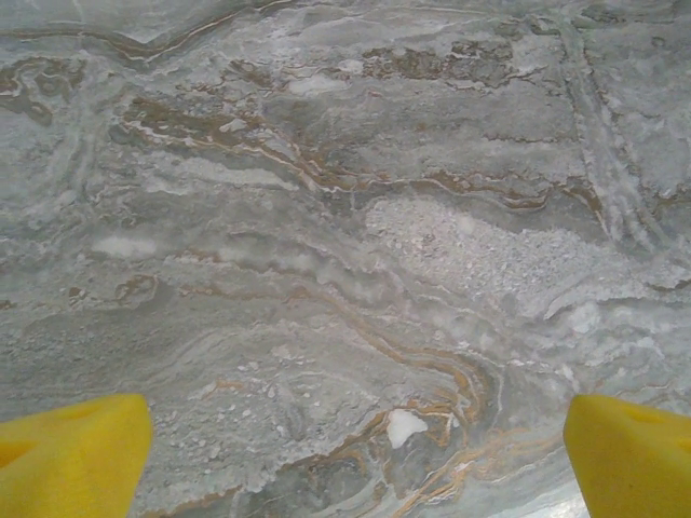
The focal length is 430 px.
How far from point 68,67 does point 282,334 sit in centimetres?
21.2

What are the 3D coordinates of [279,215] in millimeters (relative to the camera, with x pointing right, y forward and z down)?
(-42, 250, -26)

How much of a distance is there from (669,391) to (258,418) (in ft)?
0.799

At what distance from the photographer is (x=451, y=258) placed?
258 millimetres

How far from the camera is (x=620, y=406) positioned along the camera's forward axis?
0.269 feet

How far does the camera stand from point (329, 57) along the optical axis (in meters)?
0.292

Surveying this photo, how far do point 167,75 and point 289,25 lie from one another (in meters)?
0.092

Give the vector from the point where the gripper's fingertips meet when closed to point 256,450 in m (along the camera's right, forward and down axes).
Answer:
(-0.048, 0.116, 0.060)

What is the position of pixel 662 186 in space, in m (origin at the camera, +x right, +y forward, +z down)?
(0.225, 0.302, -0.053)

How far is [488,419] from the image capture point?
232 millimetres

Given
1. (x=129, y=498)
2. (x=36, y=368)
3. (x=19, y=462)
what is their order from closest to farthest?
(x=19, y=462) → (x=129, y=498) → (x=36, y=368)

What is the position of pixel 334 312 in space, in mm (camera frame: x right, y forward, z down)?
(-9, 237, 29)

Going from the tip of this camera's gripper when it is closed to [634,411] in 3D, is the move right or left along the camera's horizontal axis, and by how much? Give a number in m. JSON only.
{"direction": "right", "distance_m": 0.054}

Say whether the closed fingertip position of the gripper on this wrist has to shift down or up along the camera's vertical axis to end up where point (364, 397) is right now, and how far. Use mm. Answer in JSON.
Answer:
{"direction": "down", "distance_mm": 38}

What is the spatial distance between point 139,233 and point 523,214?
0.234 meters

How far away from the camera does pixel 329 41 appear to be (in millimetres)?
296

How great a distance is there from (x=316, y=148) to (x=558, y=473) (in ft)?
0.767

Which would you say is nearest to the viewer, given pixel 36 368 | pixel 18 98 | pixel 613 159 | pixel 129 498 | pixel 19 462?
pixel 19 462

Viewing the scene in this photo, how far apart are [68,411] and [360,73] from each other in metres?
0.270

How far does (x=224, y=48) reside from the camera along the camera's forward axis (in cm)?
28.1

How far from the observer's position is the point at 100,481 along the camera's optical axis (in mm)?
78

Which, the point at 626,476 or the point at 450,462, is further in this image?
the point at 450,462

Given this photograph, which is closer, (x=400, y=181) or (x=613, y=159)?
(x=400, y=181)

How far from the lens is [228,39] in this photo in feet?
0.929

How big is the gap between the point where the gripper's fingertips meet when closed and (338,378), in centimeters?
13.6

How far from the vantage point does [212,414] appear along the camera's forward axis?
0.693ft

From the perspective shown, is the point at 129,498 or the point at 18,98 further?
the point at 18,98
